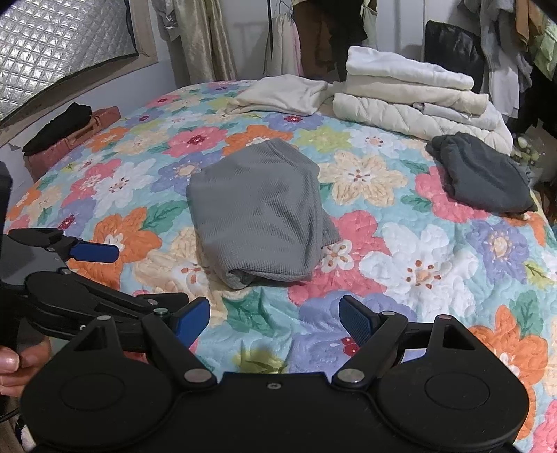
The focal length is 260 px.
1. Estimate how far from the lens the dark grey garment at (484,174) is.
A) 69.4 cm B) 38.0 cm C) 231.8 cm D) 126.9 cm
B
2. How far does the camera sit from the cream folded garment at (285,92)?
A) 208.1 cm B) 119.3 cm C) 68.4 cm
C
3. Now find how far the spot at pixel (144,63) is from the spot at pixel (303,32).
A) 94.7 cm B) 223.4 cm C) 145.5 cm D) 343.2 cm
A
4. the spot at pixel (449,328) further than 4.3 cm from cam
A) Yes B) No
A
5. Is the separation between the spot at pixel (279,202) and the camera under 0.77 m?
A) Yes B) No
A
